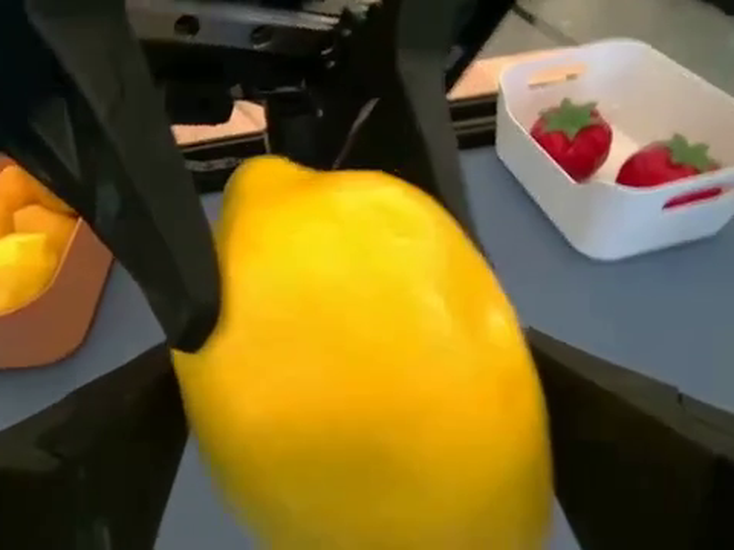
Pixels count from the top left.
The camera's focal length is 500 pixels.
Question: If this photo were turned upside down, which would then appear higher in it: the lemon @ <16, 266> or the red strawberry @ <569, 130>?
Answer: the lemon

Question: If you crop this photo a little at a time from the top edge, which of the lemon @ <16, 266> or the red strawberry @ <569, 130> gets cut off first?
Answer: the red strawberry

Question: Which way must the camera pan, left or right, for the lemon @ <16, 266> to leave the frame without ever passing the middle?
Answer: right

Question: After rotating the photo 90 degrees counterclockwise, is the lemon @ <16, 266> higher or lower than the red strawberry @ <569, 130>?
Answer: lower

